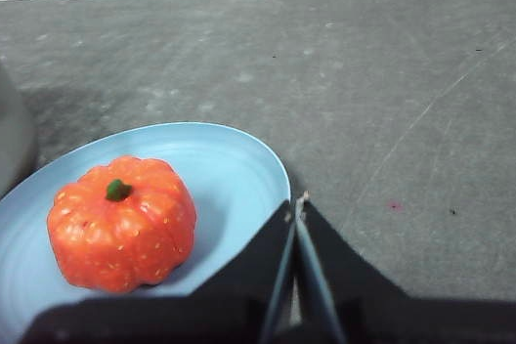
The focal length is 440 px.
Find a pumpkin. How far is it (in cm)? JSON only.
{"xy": [119, 223], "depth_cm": 22.9}
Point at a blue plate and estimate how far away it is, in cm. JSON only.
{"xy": [235, 177], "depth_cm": 32.8}
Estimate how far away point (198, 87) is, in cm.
46.7
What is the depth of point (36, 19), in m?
0.728
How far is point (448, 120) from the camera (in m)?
0.370
